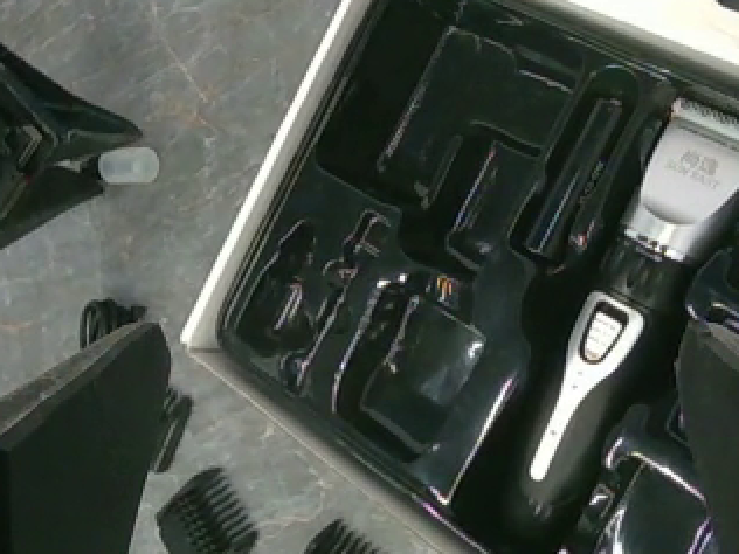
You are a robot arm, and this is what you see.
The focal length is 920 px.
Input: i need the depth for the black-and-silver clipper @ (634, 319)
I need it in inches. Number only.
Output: 12.9
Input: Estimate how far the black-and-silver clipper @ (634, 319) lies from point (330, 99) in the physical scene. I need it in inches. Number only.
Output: 6.6
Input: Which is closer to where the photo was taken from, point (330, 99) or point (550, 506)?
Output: point (550, 506)
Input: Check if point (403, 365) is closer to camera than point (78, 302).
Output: yes
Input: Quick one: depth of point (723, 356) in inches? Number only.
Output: 5.0
